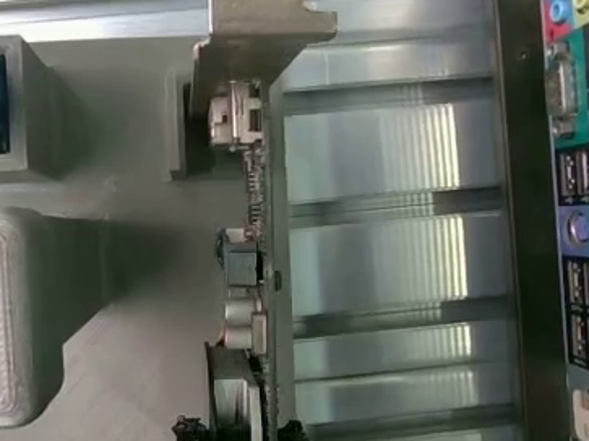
How far are pixel (380, 127) and the gpu located at (250, 263) from each other? Give it in millimetres. Roughly is fine. Tell me briefly.
Best guess: 107 mm.
dist pixel (286, 239) to pixel (555, 355)? Give it in millimetres. Roughly is fine. Tell me briefly.
Approximately 100 mm.
Which of the two, pixel (380, 127) or the gpu located at (250, 263), is further from the camera? Tell me briefly.
Looks like pixel (380, 127).
Is it pixel (374, 54) or pixel (262, 245) that's farther from the camera? Answer in a sentence.
Pixel (374, 54), it's more distant.
Between pixel (374, 54) and pixel (406, 263), what's the distance? Give it in millimetres. Roughly is fine. Tell me briefly.
Best guess: 76 mm.
In this picture, how far from the camera is pixel (286, 239)? Give it in millimetres. Roughly is fine. Tell me briefly.
Approximately 228 mm.
I want to know how far pixel (406, 263) is from the camera. Give it in millimetres. Roughly is fine. Tell me briefly.
238 mm.
Find the distance between pixel (555, 355) and the camera. Give it in millimetres. Roughly is fine. Answer in a sentence.
Its depth is about 228 mm.
